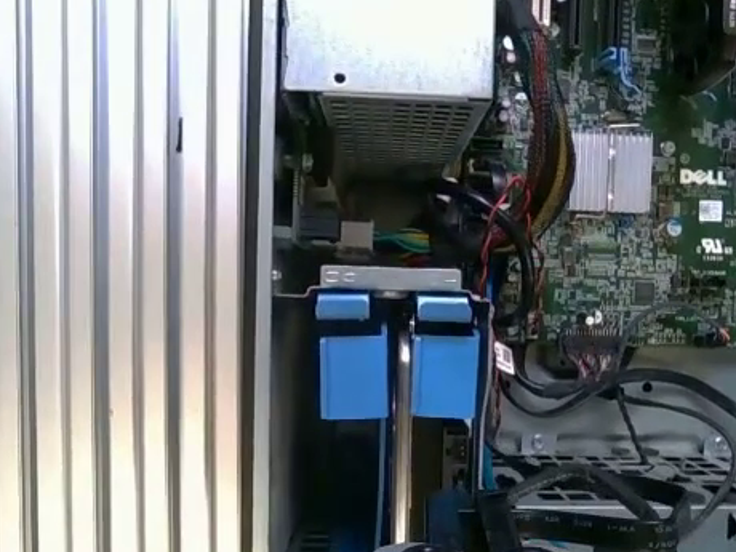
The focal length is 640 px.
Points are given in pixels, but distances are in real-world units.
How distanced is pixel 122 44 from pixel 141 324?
0.152 metres

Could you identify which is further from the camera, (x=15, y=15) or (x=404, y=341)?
(x=15, y=15)

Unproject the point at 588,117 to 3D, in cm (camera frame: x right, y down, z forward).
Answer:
(11.7, -8.4, 33.5)

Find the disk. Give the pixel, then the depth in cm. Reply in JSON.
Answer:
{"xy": [404, 413], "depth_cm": 20.3}

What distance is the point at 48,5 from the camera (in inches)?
14.24

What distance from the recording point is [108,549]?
0.348 meters

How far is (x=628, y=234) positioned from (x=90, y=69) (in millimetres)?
303

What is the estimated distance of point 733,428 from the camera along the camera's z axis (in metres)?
0.337

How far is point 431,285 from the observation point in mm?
199

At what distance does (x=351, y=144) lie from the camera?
255 mm

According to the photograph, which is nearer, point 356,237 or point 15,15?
point 356,237

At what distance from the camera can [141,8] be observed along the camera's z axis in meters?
0.362

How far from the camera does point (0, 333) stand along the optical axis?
35.3 cm

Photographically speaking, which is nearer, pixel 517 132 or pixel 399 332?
pixel 399 332

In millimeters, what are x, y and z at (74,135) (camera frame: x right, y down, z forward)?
(-157, -75, 358)

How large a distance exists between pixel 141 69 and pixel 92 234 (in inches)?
3.67

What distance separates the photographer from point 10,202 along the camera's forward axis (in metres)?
0.356

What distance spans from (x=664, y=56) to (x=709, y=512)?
23.4 cm
